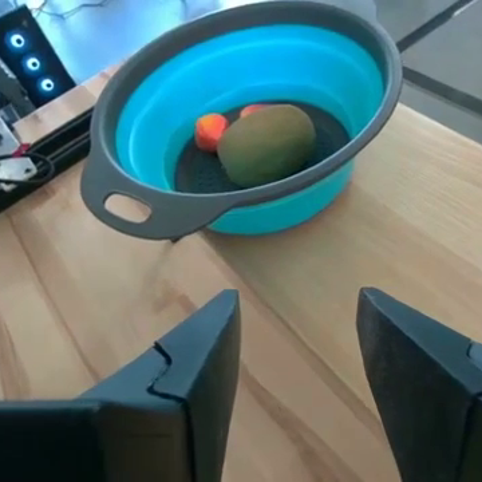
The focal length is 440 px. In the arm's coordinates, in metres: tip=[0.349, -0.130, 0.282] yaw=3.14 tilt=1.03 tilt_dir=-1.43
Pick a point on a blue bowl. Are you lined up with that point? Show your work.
Blue bowl: pixel (296, 67)
Going straight down, the gripper lands: below the image
Offset right in the image ≈ -0.009 m
Offset up in the image ≈ 0.269 m
Image right, in the arm's axes = (cos(yaw), sin(yaw)) = (cos(3.14), sin(3.14)) = (-1.000, 0.002)
Image up, in the arm's axes = (-sin(yaw), cos(yaw)) = (-0.002, -1.000)
Move = offset right × image right + offset up × image up = -0.009 × (-1.000, 0.002) + 0.269 × (-0.002, -1.000) = (0.008, -0.269) m
Target = tip + move = (0.349, -0.130) + (0.008, -0.269) = (0.357, -0.399) m
Distance to move = √(0.008² + (-0.269)²) = 0.269 m
Lined up (within 0.02 m)? 0.269 ≥ 0.02, so no
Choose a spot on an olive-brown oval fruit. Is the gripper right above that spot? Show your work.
Olive-brown oval fruit: pixel (267, 143)
Going straight down, the gripper lands: below the image
Offset right in the image ≈ -0.032 m
Offset up in the image ≈ 0.175 m
Image right, in the arm's axes = (cos(yaw), sin(yaw)) = (cos(3.14), sin(3.14)) = (-1.000, 0.002)
Image up, in the arm's axes = (-sin(yaw), cos(yaw)) = (-0.002, -1.000)
Move = offset right × image right + offset up × image up = -0.032 × (-1.000, 0.002) + 0.175 × (-0.002, -1.000) = (0.032, -0.175) m
Target = tip + move = (0.349, -0.130) + (0.032, -0.175) = (0.381, -0.305) m
Distance to move = √(0.032² + (-0.175)²) = 0.178 m
Lined up (within 0.02 m)? 0.178 ≥ 0.02, so no
